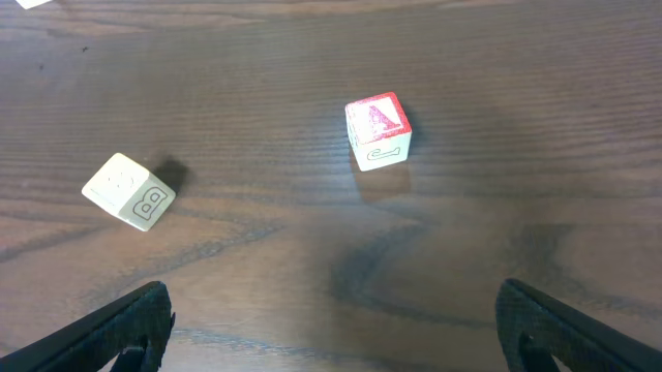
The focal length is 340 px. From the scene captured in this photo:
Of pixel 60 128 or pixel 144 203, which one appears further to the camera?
pixel 60 128

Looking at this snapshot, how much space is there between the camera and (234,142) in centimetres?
22.5

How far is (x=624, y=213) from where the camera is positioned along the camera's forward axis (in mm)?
177

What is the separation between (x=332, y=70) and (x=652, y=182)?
20.2 cm

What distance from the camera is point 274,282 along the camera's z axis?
18.1 centimetres

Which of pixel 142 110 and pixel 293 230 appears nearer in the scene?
pixel 293 230

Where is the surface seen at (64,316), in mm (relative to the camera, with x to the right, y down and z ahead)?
(-147, 74, 185)

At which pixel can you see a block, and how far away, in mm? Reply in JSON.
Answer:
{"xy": [378, 130], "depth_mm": 180}

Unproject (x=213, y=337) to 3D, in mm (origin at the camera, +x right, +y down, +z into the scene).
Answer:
(-59, 79, 172)

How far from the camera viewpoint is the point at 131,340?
81mm

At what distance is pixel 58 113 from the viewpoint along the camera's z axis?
0.255 meters

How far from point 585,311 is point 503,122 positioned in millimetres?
113

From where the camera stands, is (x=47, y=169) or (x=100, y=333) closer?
(x=100, y=333)

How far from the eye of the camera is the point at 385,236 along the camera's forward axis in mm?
186

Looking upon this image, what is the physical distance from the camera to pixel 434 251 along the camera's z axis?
0.587 feet

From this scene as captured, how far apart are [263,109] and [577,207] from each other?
0.200 metres

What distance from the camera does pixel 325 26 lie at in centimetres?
26.6

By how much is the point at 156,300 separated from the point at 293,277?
9.7 cm
